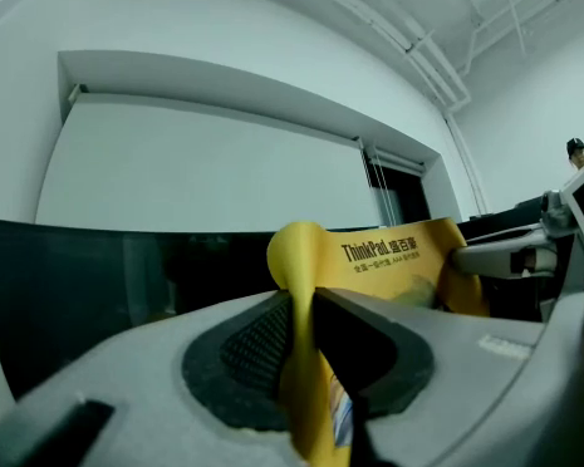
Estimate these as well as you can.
From the look of it, the spot at 189,153 is 0.505 m from the camera.
The range from the camera to the spot at 237,323 is 0.075 m.
The spot at 303,134 is at a depth of 0.733 m.
